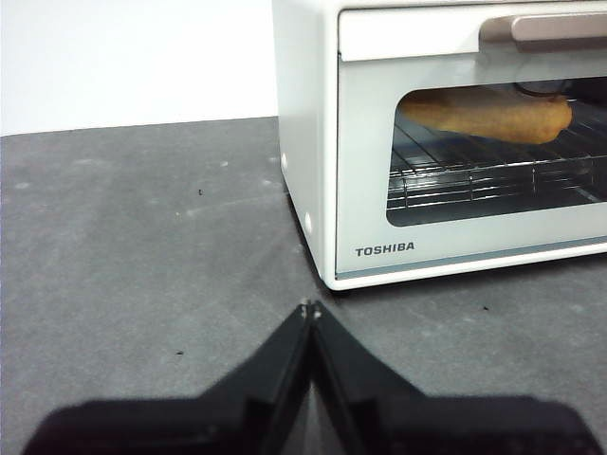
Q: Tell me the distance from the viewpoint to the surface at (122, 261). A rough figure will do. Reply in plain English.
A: From the lens, the surface at (122, 261) is about 15 inches away.
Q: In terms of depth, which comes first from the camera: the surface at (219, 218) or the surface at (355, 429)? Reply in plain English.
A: Measured from the camera, the closer of the surface at (219, 218) and the surface at (355, 429) is the surface at (355, 429).
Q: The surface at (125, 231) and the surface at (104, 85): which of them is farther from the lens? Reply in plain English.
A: Between the surface at (125, 231) and the surface at (104, 85), the more distant from the lens is the surface at (104, 85).
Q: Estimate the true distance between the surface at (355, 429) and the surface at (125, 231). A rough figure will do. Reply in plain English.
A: The vector from the surface at (355, 429) to the surface at (125, 231) has a length of 16 inches.
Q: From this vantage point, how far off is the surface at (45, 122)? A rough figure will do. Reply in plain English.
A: Seen from the camera, the surface at (45, 122) lies at a depth of 27 inches.
